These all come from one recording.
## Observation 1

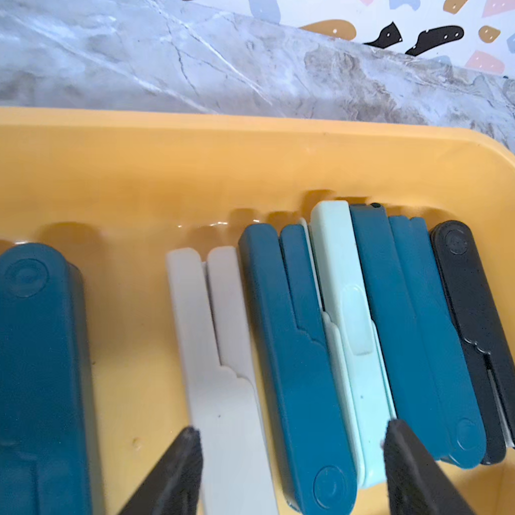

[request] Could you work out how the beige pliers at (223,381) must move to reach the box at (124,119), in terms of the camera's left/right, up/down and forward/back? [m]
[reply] 0.033 meters left, 0.101 meters up, 0.022 meters back
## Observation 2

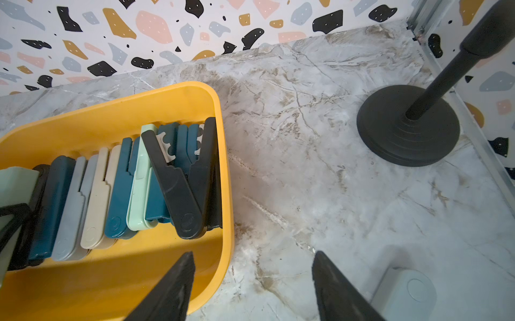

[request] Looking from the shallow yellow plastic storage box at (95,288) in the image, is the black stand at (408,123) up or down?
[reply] up
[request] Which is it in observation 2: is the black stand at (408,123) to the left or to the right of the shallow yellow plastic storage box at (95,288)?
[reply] right
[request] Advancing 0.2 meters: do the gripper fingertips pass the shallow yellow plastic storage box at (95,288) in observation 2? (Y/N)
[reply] Y
